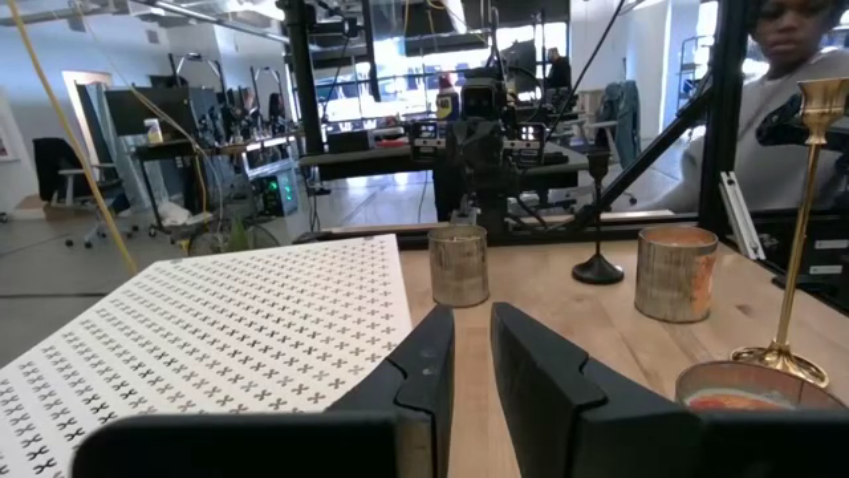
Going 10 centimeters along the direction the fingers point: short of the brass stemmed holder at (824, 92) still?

Yes.

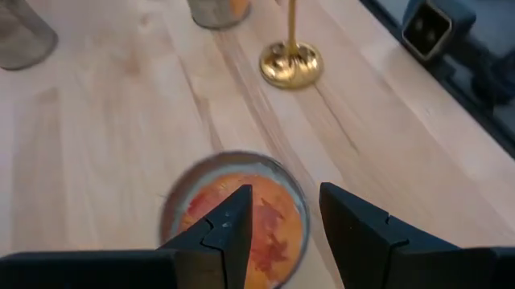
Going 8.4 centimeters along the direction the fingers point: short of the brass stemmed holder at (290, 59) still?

Yes.

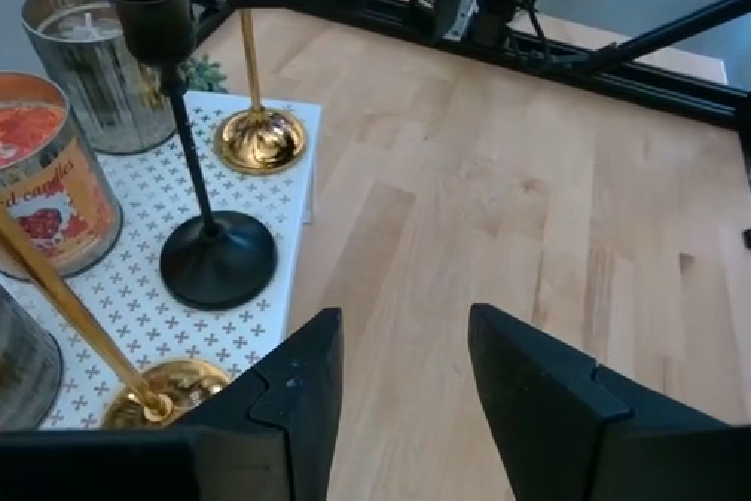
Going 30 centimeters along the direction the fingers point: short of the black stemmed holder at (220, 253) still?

No.

